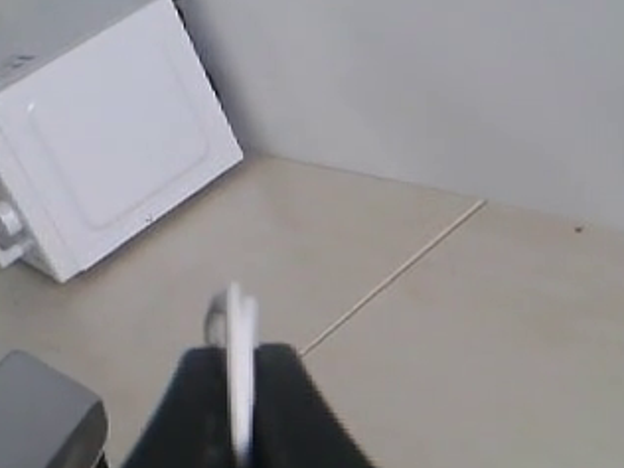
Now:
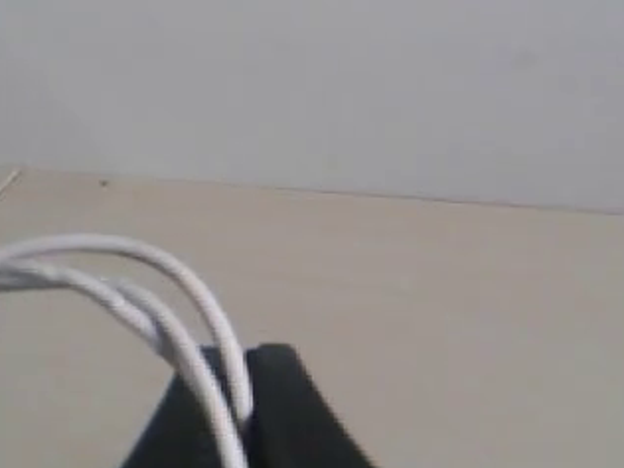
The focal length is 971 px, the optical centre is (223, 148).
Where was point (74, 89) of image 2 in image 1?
[559, 130]
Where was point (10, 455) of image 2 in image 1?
out of view
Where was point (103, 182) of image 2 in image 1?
[575, 229]
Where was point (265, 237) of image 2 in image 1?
out of view
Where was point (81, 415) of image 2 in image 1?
out of view
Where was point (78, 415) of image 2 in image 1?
out of view
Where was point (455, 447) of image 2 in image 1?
out of view
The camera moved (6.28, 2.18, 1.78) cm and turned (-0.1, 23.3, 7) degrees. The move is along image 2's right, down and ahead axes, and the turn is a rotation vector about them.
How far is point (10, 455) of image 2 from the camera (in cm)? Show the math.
Match in image 1: out of view, so can't triangulate
Depth ~ 66.2 cm
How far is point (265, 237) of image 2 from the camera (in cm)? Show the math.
Match in image 1: out of view, so can't triangulate
Depth ~ 77.3 cm
